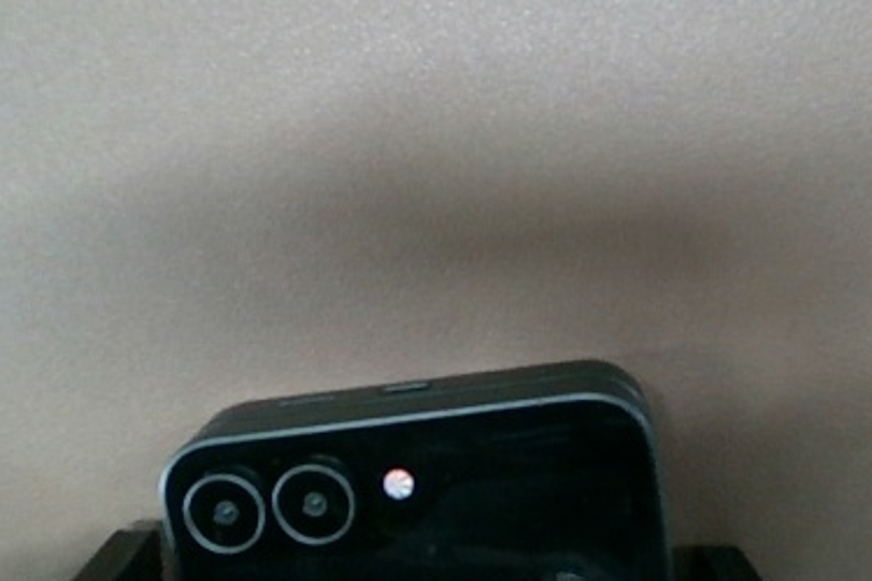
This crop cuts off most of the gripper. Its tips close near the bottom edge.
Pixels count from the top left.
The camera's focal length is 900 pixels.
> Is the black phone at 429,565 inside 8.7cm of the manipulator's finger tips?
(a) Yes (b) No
(a) Yes
